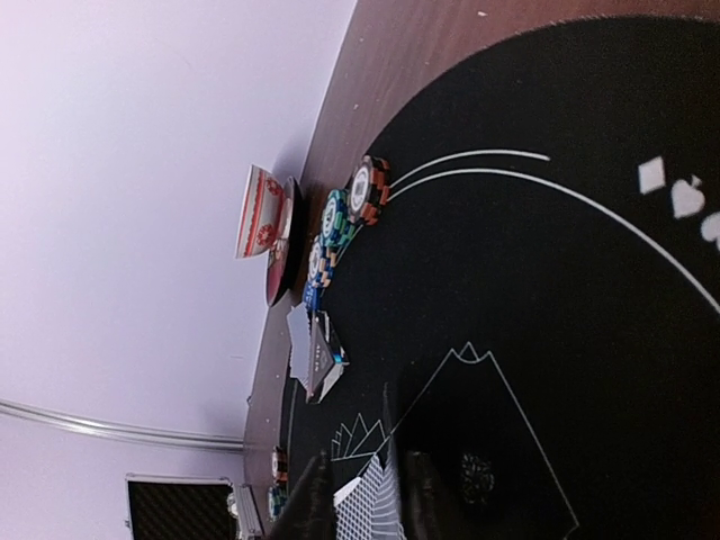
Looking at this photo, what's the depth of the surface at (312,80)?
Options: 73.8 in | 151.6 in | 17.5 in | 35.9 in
17.5 in
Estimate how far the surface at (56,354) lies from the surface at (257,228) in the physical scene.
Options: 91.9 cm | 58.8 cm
58.8 cm
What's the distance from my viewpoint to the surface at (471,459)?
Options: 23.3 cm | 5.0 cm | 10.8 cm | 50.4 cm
10.8 cm
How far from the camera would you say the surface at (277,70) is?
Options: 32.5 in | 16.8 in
16.8 in
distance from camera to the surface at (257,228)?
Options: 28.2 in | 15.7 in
15.7 in
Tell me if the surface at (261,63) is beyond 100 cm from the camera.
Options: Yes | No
No
